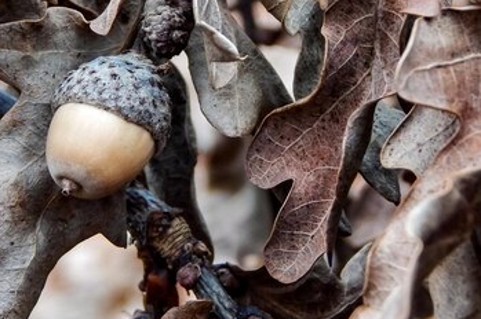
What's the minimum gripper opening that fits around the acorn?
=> 1.6 cm
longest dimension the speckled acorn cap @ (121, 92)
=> 1.5 cm
